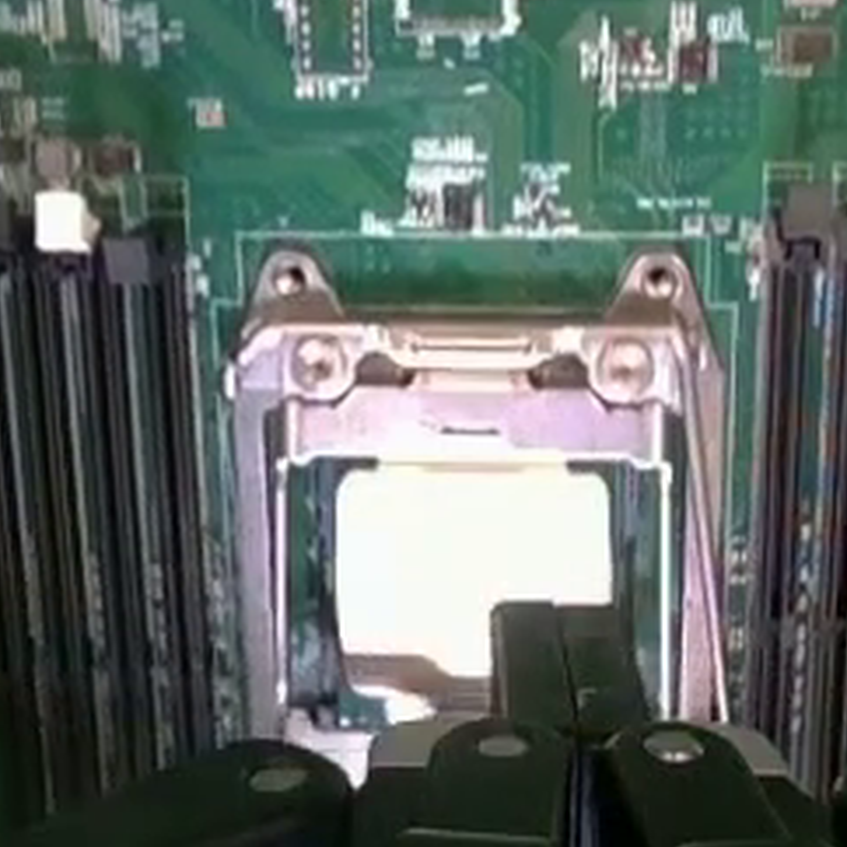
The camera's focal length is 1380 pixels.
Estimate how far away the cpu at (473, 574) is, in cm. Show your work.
Real size ≈ 4.3 cm
Endpoints: (334, 574), (610, 574)
Apparent size = 610 - 334 = 276 px
Distance = focal length * real size / apparent size = 1380 * 4.3 / 276 = 21.5 cm
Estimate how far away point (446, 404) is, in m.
0.208
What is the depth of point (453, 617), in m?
0.215
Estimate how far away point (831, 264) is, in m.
0.201
